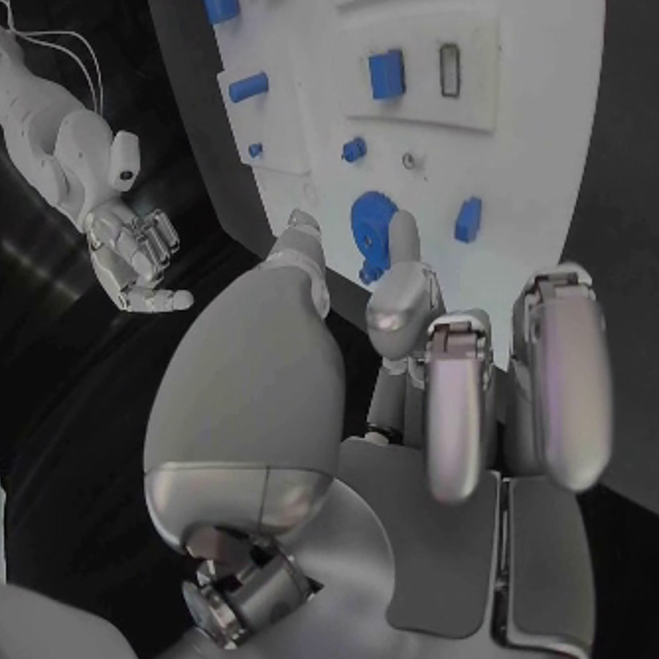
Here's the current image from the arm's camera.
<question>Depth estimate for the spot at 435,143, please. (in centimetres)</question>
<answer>About 14.4 cm from the camera.</answer>
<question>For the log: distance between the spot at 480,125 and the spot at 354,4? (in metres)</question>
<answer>Estimated: 0.107 m.</answer>
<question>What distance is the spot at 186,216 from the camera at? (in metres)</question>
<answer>Approximately 1.139 m.</answer>
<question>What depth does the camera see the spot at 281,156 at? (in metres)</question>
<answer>0.262 m.</answer>
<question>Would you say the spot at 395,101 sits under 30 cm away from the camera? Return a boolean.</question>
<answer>true</answer>
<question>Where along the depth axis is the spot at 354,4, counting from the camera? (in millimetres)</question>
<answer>Roughly 121 mm.</answer>
